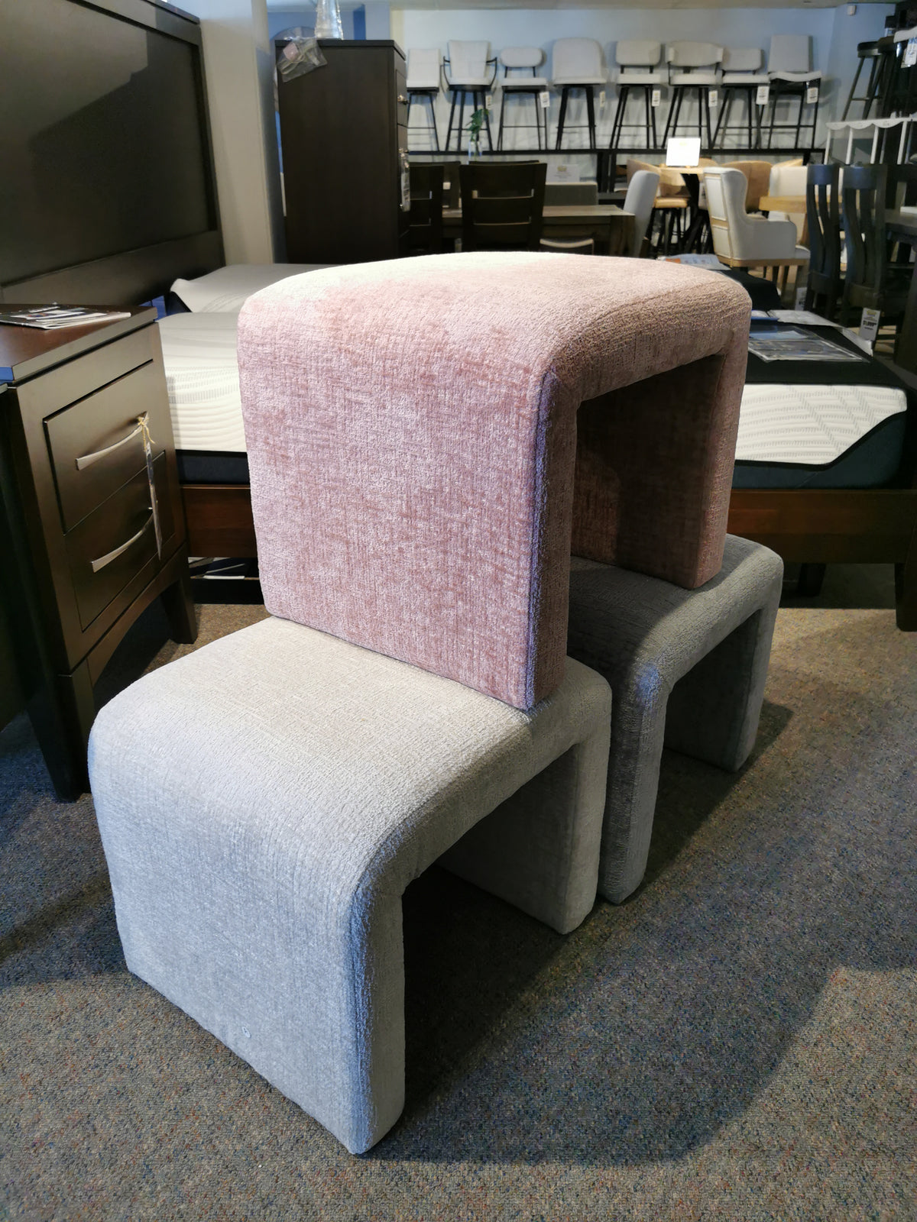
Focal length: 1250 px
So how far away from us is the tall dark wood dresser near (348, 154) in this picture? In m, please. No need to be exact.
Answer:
4.1 meters
